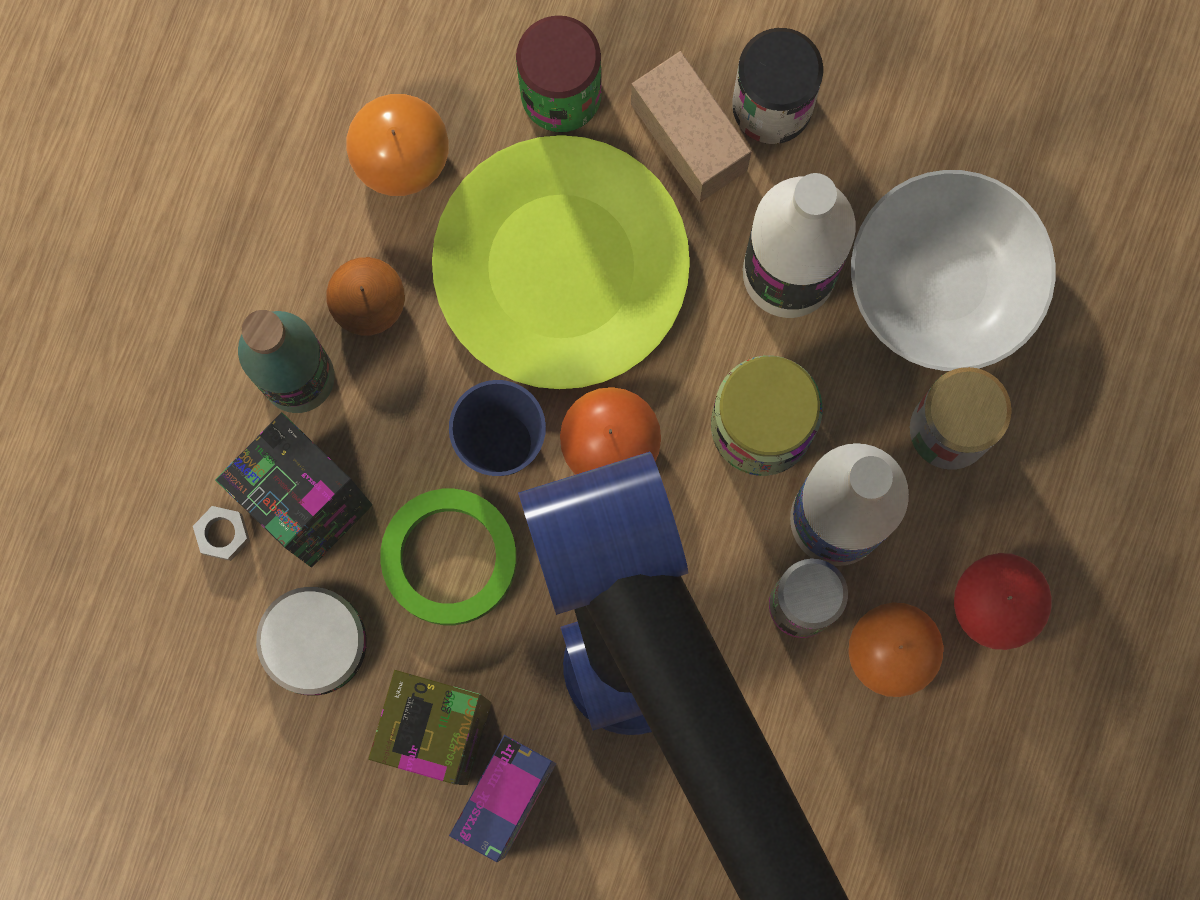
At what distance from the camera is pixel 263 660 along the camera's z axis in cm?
223.1

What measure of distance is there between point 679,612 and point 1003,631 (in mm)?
477

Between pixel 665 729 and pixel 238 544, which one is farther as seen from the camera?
pixel 238 544

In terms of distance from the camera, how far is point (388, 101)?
7.389ft

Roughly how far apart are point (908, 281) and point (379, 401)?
439mm

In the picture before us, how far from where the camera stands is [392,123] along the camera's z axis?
224.0 centimetres

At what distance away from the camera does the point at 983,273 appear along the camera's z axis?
229.5 centimetres

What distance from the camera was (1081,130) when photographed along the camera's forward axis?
231.3 cm

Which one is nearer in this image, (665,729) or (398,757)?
(665,729)

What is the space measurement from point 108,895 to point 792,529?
2.018 feet

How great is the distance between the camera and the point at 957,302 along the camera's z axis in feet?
7.522

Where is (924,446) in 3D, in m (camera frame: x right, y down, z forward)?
(0.255, -0.003, 2.232)

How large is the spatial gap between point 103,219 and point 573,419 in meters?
0.425

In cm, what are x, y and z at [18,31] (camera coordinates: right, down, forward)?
(-47.7, -34.3, 232.8)

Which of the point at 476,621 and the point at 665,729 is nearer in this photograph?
the point at 665,729

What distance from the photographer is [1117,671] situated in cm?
226.0

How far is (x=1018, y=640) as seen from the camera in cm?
221.0
